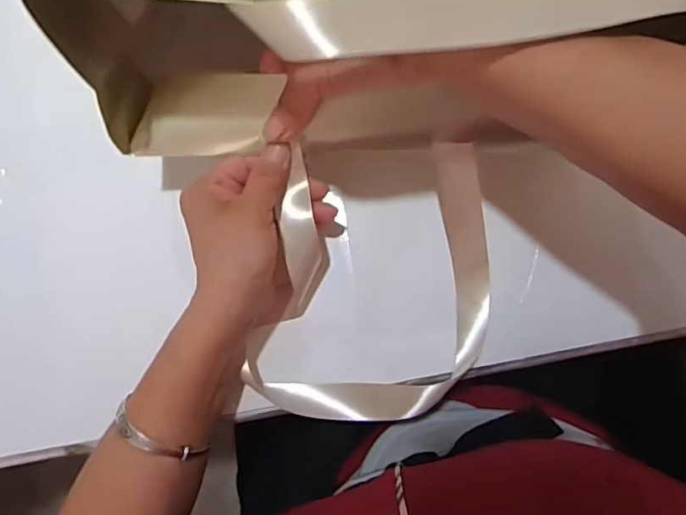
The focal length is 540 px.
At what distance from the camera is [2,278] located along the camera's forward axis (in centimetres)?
41.4

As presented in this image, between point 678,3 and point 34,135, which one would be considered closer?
point 678,3

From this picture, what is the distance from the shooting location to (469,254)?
0.373 m

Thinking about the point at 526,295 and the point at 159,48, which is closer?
the point at 159,48

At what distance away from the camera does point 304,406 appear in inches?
14.15

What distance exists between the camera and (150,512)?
326 millimetres

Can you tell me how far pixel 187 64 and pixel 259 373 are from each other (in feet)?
0.683

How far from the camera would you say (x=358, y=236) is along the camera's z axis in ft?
1.275

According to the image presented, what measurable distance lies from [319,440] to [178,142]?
257 mm

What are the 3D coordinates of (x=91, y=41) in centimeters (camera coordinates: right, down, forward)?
(-13.0, -11.1, 28.3)

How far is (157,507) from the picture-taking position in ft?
1.079

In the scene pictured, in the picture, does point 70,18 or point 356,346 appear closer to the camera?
point 70,18

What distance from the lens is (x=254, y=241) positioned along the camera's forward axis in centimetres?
32.5

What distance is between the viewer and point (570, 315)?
1.234ft

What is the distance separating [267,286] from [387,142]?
4.72 inches

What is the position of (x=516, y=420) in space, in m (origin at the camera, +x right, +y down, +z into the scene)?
(0.133, 0.125, 0.414)

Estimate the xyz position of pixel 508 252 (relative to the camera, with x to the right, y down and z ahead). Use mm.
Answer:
(118, -4, 385)

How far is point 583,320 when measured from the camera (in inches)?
14.75

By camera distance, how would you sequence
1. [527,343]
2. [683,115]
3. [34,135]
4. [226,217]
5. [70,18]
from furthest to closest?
[34,135]
[527,343]
[226,217]
[70,18]
[683,115]

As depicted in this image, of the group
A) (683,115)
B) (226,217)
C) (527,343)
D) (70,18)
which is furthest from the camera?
(527,343)

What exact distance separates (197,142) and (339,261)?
0.125 metres

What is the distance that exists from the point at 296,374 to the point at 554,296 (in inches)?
7.46

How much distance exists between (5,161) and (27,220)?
0.149 ft
